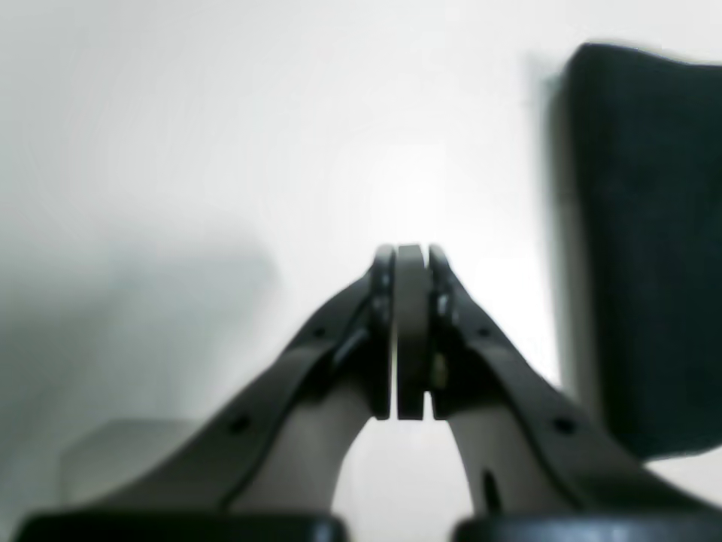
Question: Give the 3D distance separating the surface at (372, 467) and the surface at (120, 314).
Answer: 0.126 m

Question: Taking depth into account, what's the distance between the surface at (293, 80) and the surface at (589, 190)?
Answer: 0.153 m

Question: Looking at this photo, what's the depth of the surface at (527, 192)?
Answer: 0.196 m

